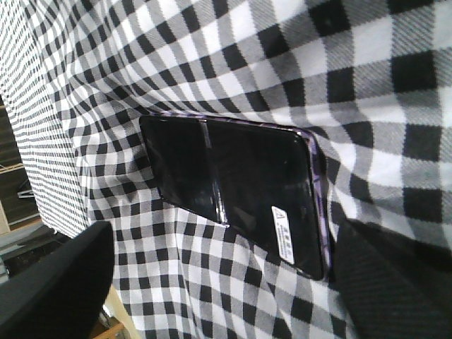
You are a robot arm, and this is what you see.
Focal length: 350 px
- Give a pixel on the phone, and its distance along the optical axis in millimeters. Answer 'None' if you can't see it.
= (233, 186), 191 mm
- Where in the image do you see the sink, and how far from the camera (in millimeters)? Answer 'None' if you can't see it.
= None
